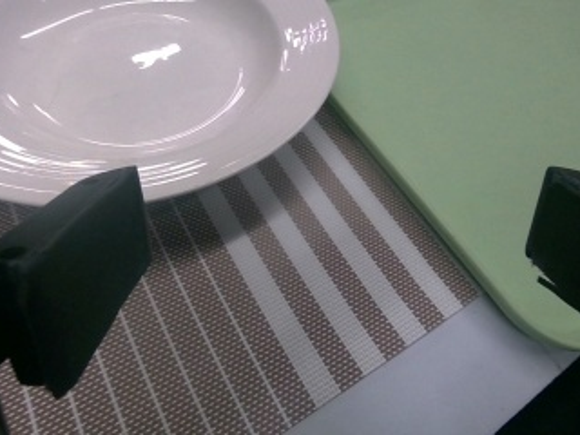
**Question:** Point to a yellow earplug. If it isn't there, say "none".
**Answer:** none

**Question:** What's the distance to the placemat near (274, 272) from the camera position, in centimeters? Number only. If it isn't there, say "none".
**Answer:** 18

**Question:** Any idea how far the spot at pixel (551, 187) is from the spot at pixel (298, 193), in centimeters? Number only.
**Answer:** 13

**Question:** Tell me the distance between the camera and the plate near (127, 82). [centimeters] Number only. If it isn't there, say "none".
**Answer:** 22

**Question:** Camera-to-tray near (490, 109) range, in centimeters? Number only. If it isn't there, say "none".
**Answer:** 24

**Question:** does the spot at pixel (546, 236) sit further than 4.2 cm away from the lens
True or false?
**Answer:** true

